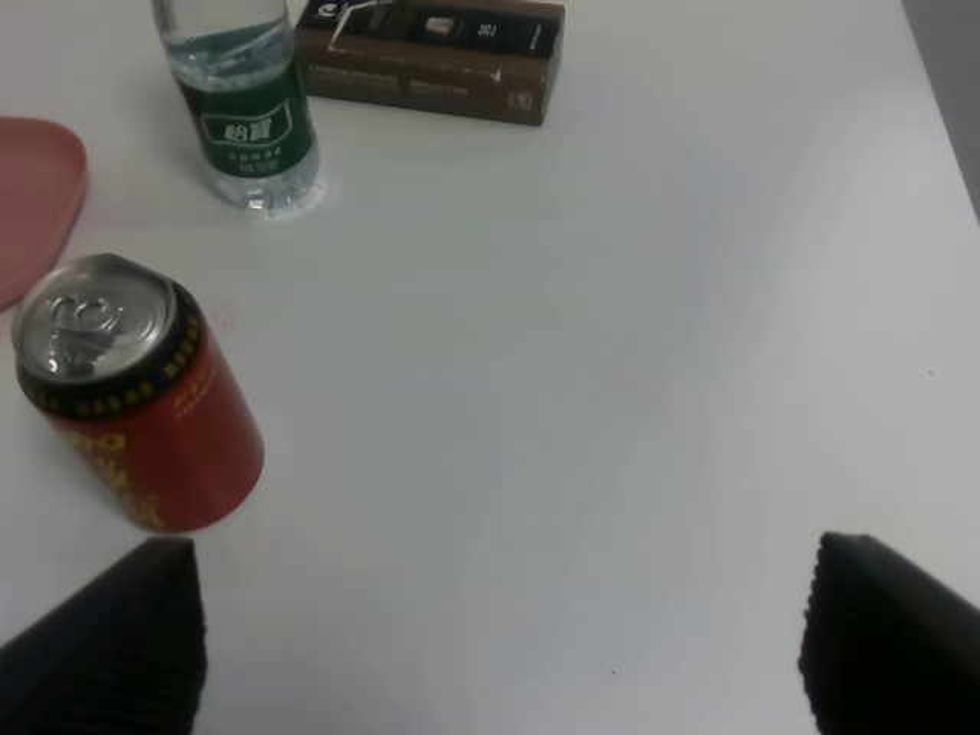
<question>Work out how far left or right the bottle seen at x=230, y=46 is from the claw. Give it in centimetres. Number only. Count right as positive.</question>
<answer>-12.0</answer>
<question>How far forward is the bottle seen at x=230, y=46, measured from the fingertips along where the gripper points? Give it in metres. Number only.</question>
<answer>0.351</answer>
